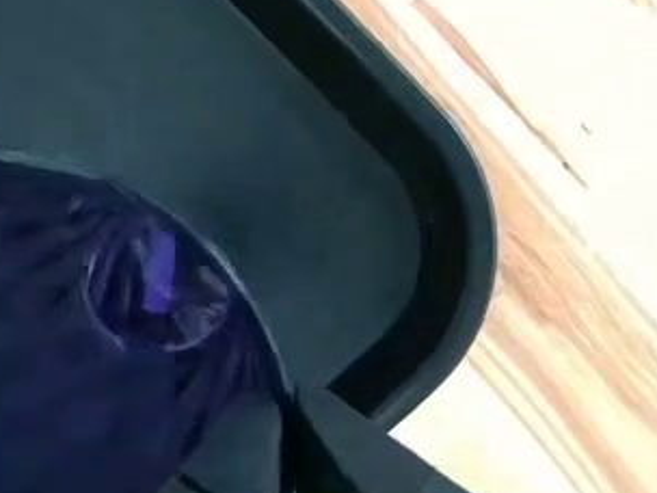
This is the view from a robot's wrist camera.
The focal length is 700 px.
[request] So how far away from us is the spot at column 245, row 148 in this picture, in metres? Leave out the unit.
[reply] 0.255
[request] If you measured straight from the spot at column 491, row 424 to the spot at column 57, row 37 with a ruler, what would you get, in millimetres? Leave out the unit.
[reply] 214
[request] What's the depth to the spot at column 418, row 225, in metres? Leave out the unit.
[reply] 0.259
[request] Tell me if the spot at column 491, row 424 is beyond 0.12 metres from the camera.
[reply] yes
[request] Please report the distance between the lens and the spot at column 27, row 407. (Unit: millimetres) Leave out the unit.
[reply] 131
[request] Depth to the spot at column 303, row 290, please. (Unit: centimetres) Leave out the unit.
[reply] 26.1
